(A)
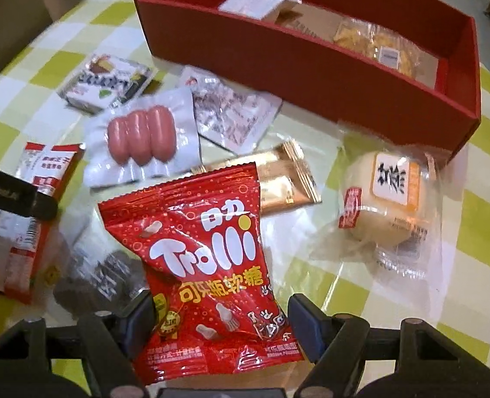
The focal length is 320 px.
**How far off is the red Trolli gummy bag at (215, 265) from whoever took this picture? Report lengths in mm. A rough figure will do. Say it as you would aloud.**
One hundred thirty millimetres

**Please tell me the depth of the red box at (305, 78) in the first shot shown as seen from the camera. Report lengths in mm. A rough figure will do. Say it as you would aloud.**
Two hundred twenty-two millimetres

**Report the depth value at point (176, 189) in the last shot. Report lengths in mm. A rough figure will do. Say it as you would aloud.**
One hundred thirty-six millimetres

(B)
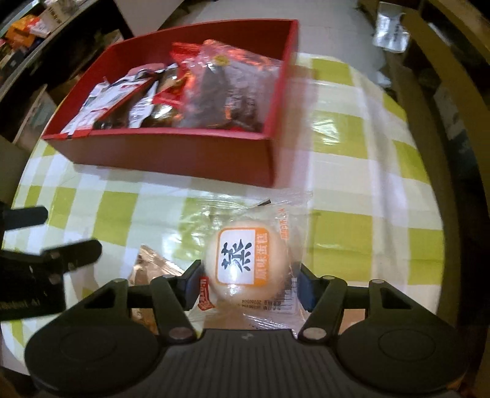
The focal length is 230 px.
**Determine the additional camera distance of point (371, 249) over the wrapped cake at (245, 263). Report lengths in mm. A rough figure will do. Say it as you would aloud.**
Thirty-eight millimetres

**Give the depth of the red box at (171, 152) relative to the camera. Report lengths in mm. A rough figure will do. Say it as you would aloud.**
One hundred sixty-nine millimetres

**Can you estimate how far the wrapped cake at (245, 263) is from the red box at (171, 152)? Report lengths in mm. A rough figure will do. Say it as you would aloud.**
One hundred six millimetres

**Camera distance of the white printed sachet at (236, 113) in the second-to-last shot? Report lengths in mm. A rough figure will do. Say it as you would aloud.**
Two hundred forty-one millimetres

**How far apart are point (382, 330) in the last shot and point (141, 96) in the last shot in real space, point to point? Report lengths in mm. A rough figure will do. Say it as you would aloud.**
Two hundred eighty-six millimetres

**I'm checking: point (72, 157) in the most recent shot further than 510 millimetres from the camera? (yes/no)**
No

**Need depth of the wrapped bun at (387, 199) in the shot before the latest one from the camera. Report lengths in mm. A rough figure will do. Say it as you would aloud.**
One hundred seventy millimetres

